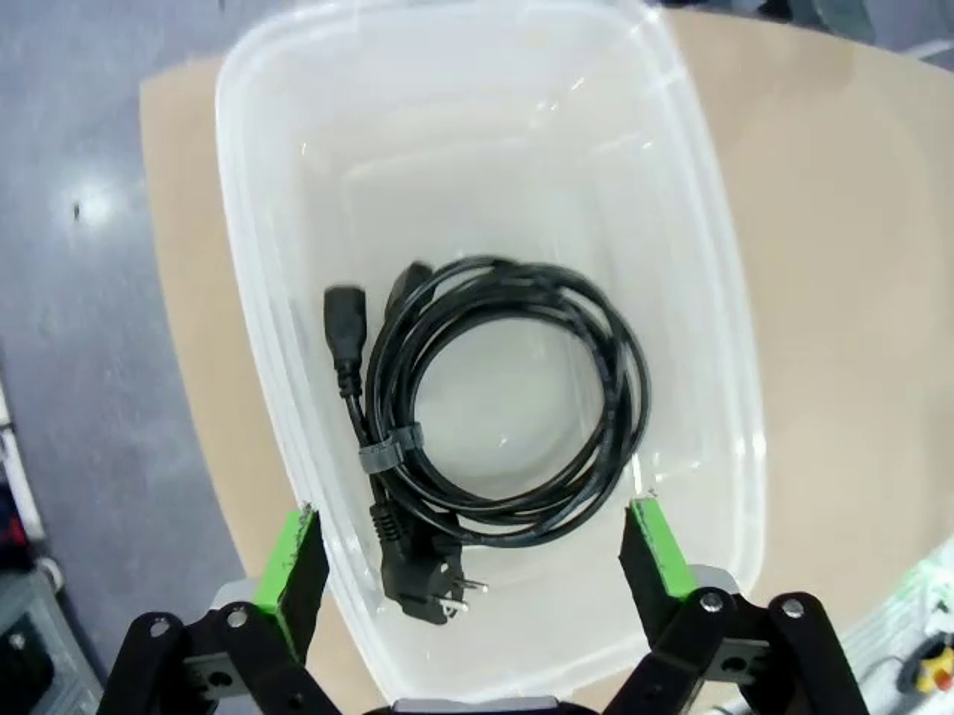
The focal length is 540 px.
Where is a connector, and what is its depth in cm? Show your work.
Position in the image: (346, 313)
Edges: (327, 341), (364, 341)
Span in the image = 364 - 327 = 37 px
Physical span: about 1.9 cm
Depth = focal length * physical span / span in the image = 540 * 1.9 / 37 = 27.7 cm
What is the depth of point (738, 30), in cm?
35.4
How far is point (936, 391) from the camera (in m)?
0.443
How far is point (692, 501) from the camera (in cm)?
29.5
